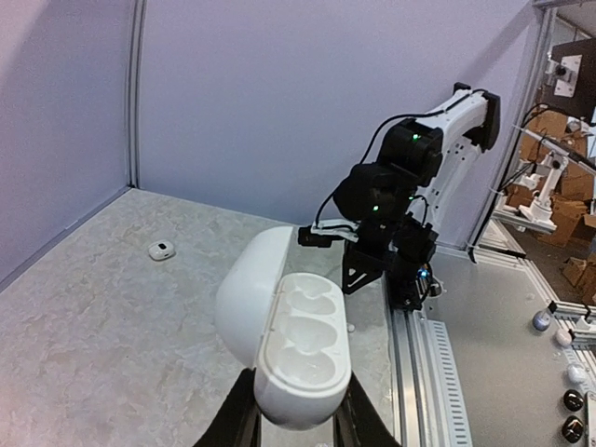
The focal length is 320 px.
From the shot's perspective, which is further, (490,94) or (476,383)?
(490,94)

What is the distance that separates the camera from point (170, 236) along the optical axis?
67.0 centimetres

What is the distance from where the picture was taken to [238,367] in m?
0.421

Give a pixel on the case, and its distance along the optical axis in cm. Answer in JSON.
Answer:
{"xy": [303, 349], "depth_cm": 7.6}

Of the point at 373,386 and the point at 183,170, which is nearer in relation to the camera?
the point at 373,386

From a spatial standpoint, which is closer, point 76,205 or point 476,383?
point 476,383

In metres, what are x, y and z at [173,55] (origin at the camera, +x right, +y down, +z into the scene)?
(-0.318, -0.428, 0.713)

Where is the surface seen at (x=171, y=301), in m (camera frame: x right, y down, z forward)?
(-0.213, 0.142, 0.507)

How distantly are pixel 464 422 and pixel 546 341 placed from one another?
35.7 centimetres

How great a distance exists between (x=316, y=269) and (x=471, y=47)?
0.641 metres

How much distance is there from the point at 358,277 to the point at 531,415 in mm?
412

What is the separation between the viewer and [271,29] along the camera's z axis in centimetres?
65.8

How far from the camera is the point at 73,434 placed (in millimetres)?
261

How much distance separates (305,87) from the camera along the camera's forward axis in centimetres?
71.3

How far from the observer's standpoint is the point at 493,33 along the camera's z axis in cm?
57.1

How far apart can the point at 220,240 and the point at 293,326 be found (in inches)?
24.86

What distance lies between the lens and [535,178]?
1.057m

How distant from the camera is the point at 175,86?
75.3cm
